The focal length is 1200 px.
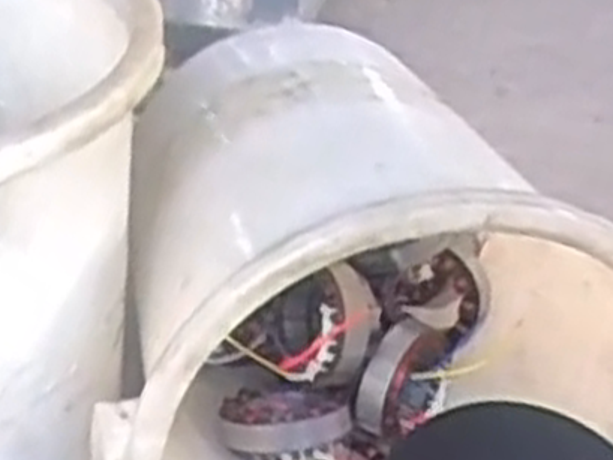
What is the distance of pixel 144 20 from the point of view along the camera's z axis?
2.730 ft

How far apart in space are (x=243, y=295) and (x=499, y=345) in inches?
15.99

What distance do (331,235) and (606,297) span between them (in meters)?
0.298

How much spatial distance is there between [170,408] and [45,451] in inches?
5.20

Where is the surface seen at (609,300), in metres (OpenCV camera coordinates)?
(0.232, 0.055, 0.973)

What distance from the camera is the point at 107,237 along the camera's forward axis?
34.37 inches

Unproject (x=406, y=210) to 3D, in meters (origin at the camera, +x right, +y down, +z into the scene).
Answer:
(0.062, -0.012, 0.773)

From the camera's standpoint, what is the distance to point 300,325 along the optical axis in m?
1.138

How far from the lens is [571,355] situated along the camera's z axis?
3.465ft

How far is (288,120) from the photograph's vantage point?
3.324 feet

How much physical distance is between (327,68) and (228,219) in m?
0.220

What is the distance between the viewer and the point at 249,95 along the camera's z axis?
108.4cm

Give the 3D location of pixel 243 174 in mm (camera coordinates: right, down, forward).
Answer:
(-52, -46, 993)

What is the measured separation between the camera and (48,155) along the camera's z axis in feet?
2.249

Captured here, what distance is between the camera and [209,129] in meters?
1.067

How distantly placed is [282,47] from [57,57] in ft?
0.922

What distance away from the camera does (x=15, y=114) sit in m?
1.022

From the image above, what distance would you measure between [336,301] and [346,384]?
78mm
